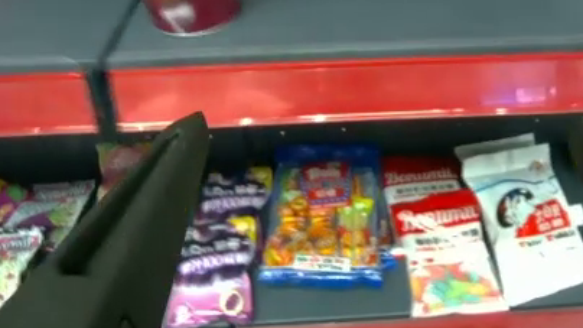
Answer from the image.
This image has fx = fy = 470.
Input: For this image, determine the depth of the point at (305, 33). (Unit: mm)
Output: Approximately 319 millimeters.
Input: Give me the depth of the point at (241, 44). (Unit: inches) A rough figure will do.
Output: Approximately 12 inches.
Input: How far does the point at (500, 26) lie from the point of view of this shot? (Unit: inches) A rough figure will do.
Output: Approximately 12 inches.
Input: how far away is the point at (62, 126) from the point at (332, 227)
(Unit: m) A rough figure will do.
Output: Approximately 0.40 meters.
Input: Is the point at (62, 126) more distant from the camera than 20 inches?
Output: No.
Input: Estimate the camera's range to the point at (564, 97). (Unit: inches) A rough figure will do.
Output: Approximately 12 inches.
